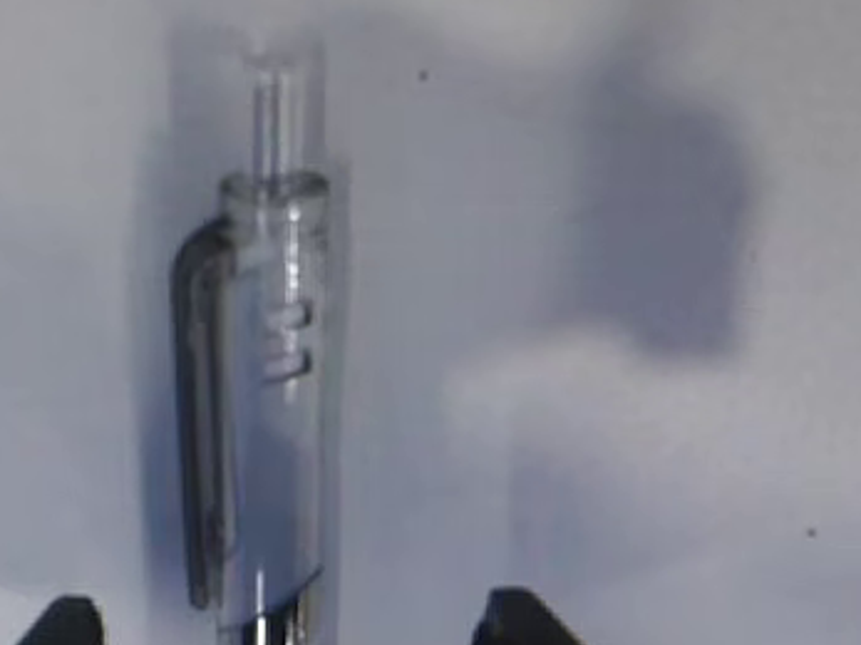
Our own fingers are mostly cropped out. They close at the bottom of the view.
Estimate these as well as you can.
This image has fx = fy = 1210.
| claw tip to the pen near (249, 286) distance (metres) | 0.034 |
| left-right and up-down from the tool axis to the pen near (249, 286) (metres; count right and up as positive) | -0.002, 0.032 |
